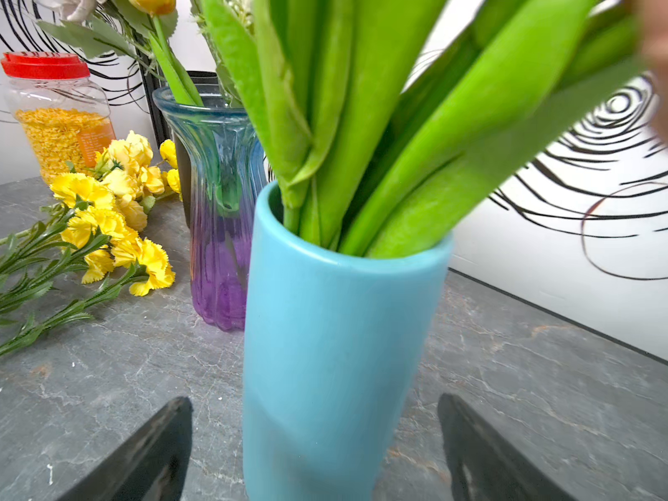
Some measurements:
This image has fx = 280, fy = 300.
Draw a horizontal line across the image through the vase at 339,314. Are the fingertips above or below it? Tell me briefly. In the image, the fingertips are below the vase at 339,314.
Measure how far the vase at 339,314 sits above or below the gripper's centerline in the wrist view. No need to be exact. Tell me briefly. About 3 centimetres up.
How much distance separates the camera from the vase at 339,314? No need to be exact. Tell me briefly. Close to 8 centimetres.
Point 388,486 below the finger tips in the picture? Yes.
